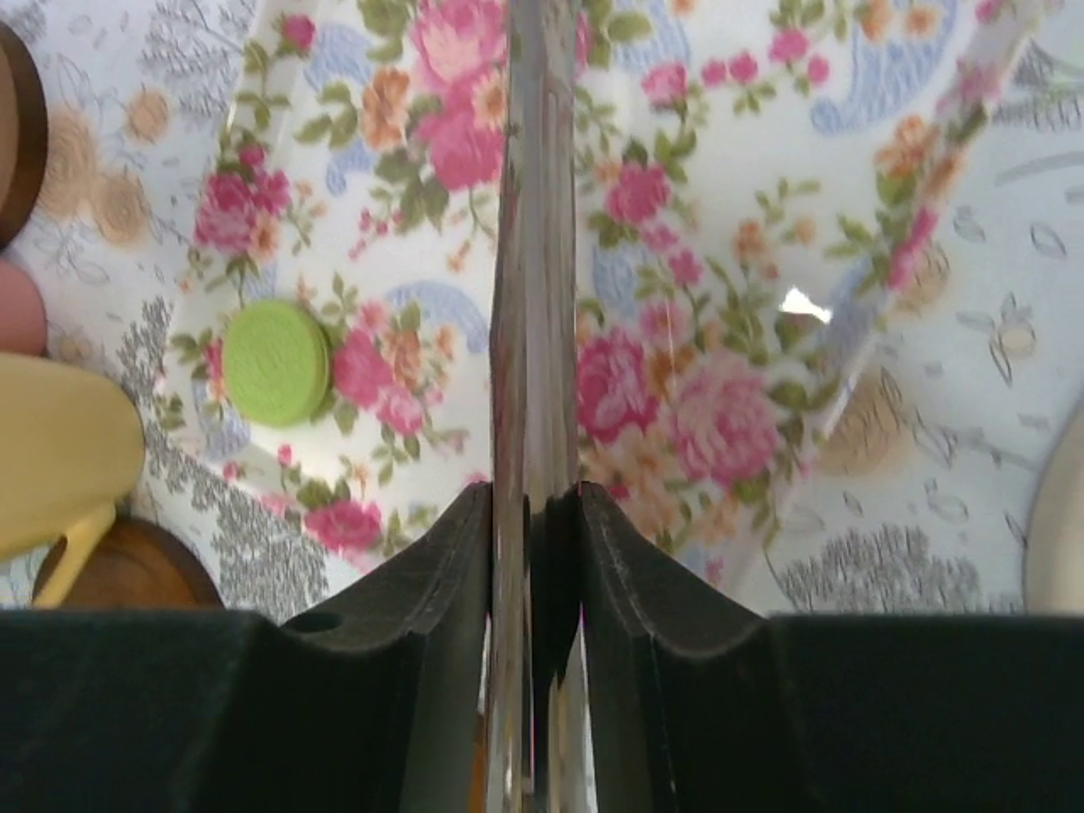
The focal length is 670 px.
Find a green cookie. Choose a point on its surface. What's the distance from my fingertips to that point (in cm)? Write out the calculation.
Where the fingertips would meet: at (536, 499), depth ≈ 14.9 cm
Green cookie: at (276, 359), depth ≈ 22.8 cm
Ahead = object depth - fingertip depth = 22.8 - 14.9 = 7.9 cm
Right of the fingertips ≈ -9.0 cm
Down from the fingertips ≈ -3.8 cm
Distance = √(ahead² + right² + down²) = √(7.9² + (-9.0)² + (-3.8)²) = 12.6 cm
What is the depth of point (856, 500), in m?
0.174
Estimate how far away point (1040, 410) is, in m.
0.157
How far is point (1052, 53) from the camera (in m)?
0.151
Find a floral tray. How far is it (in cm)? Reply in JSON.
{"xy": [769, 148], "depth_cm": 17.2}
